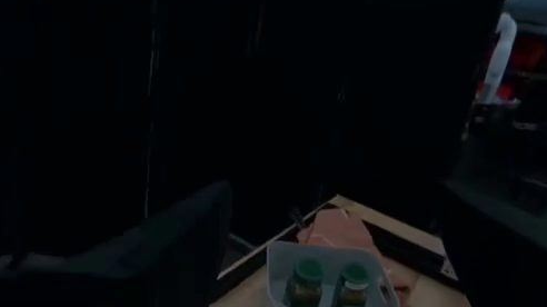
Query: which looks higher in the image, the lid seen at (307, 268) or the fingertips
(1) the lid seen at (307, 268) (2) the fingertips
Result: (2)
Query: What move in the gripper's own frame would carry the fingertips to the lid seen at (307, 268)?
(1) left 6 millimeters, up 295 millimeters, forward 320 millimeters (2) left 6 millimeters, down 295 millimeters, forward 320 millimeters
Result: (2)
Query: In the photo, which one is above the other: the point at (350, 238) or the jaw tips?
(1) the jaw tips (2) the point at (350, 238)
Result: (1)
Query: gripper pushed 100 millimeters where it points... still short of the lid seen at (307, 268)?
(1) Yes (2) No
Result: (1)
